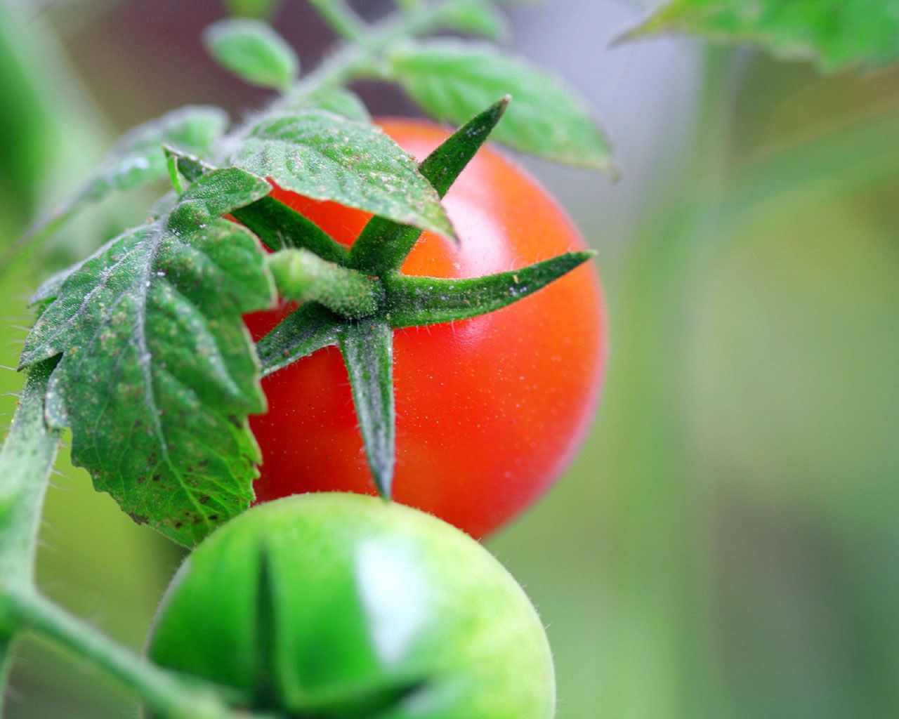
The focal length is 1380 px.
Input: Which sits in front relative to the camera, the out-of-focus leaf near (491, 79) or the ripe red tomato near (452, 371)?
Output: ripe red tomato
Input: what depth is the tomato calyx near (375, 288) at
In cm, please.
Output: 9.4
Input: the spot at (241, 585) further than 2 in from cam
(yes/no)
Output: yes
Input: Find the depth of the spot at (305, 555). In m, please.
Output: 0.084
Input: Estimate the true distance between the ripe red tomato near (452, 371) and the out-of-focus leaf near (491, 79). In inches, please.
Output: 1.7
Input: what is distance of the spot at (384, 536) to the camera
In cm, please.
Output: 8.6
